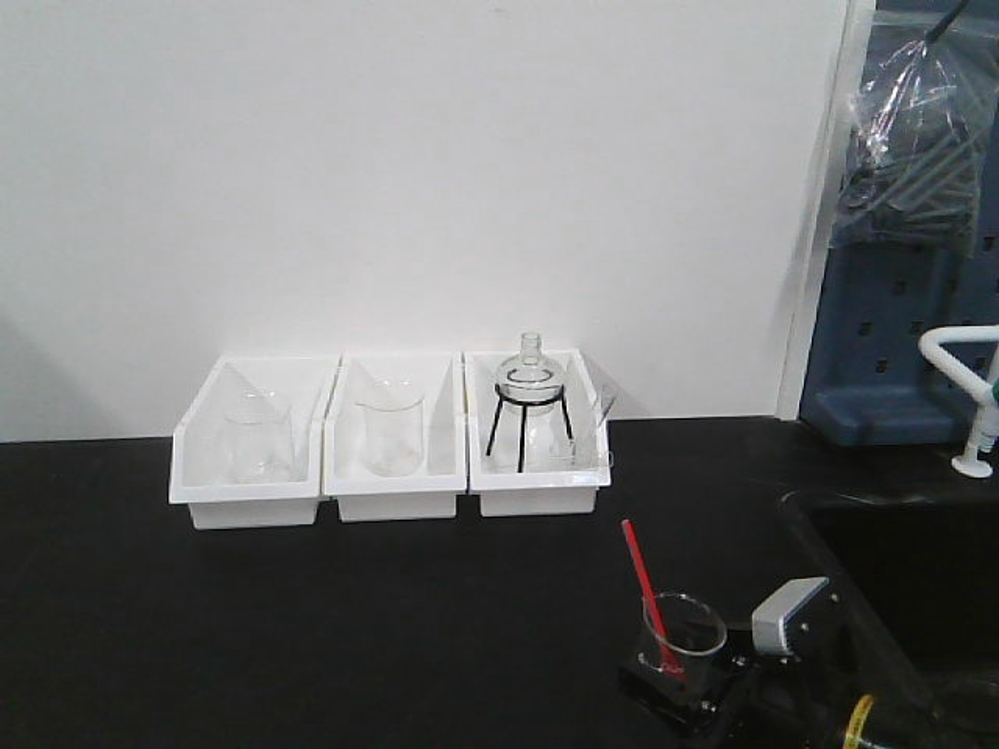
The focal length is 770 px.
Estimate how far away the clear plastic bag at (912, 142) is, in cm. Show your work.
True size: about 22.6 cm
Opposite edges: (904, 244), (919, 41)
Size in the image = sqrt((919 - 904)^2 + (244 - 41)^2) = 204 px
Distance from the camera = focal length * true size / size in the image = 770 * 22.6 / 204 = 85.3 cm
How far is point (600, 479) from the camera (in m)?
0.84
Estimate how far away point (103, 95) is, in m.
0.86
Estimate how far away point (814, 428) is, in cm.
104.3
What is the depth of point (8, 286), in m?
0.93
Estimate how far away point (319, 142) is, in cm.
90.0
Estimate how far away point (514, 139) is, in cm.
91.0
